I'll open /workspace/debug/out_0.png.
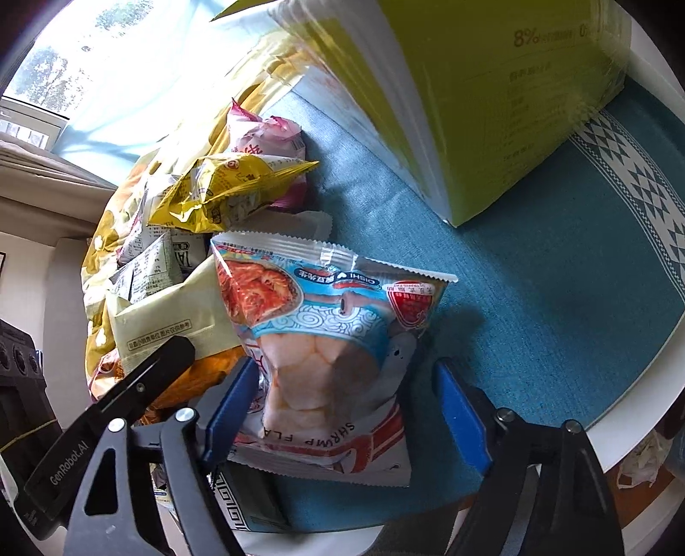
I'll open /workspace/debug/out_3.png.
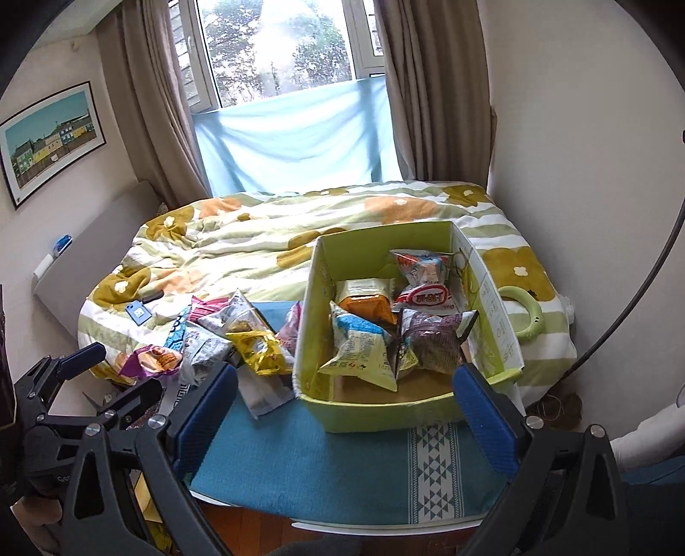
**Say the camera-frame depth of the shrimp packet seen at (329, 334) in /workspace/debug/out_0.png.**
Around 8.5 cm

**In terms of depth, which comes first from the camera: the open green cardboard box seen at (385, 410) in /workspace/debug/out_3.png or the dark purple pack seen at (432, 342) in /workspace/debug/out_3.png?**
The open green cardboard box

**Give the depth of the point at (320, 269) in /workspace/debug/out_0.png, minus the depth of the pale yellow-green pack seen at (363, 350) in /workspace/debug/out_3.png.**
-21.9 cm

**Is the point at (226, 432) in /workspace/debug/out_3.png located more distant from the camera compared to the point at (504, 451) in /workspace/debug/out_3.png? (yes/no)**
Yes

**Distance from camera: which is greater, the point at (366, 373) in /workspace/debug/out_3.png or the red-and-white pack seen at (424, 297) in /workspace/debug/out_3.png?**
The red-and-white pack seen at (424, 297) in /workspace/debug/out_3.png

